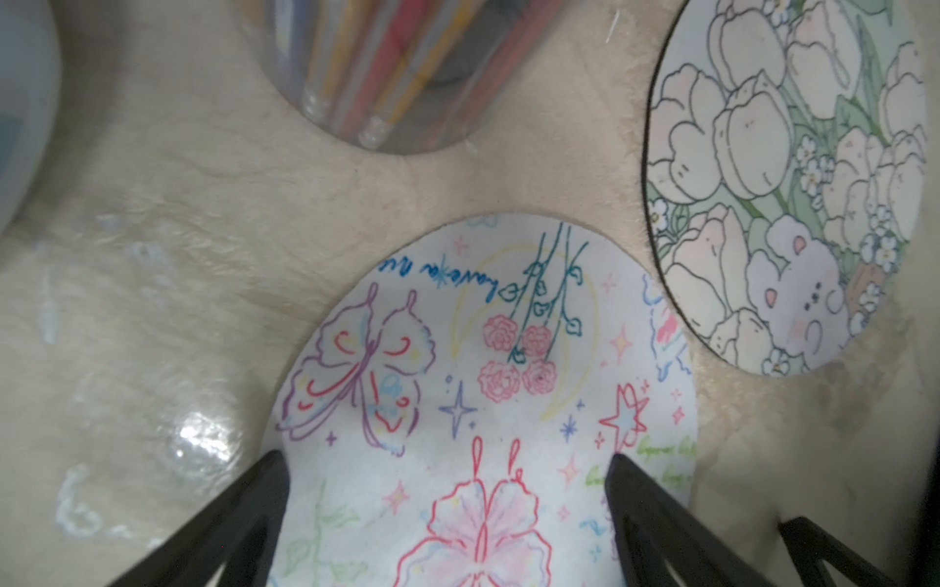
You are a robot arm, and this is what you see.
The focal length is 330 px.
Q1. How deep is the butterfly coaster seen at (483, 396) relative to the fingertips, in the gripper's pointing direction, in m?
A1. about 0.021 metres

